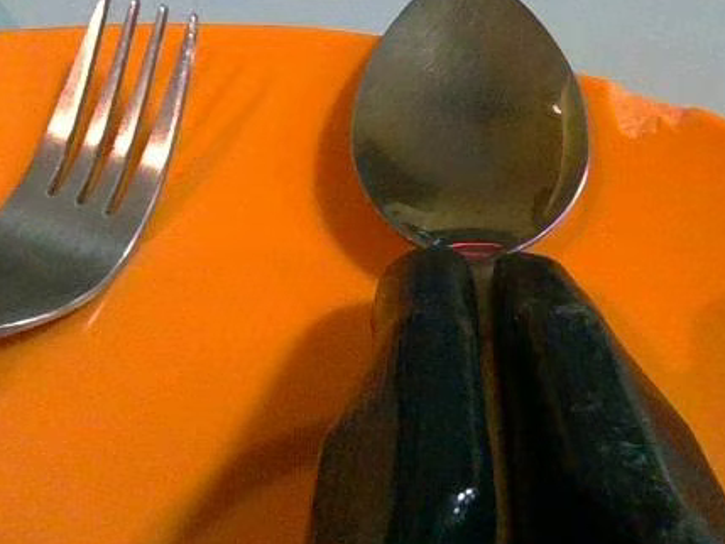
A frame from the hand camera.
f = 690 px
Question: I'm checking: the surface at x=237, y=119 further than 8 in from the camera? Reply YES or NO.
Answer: NO.

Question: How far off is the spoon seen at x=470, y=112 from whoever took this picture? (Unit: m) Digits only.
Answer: 0.114

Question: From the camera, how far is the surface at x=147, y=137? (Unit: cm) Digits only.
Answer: 12.6

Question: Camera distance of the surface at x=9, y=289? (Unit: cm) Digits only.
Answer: 11.0

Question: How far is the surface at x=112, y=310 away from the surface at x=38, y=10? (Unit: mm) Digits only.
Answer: 86

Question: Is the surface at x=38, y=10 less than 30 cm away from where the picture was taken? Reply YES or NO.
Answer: YES.

